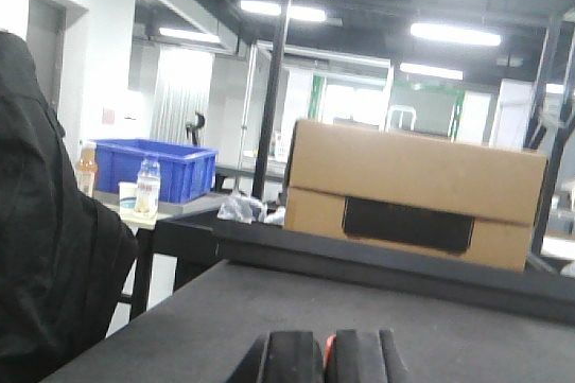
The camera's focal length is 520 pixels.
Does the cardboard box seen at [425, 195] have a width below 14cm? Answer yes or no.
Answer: No
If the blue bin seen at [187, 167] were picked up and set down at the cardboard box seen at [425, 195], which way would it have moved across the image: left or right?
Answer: Right
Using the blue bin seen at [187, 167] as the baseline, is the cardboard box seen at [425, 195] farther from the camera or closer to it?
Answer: Closer
